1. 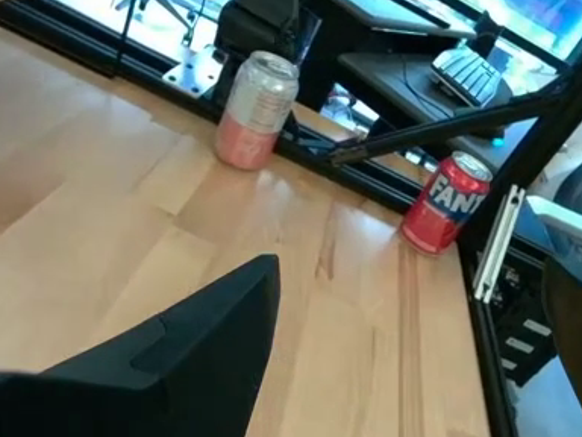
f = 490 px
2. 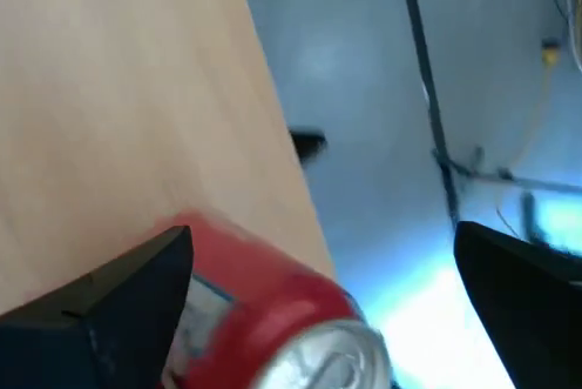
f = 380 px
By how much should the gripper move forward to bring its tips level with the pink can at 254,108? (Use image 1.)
415 mm
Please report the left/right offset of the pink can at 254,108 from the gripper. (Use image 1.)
left: 127 mm
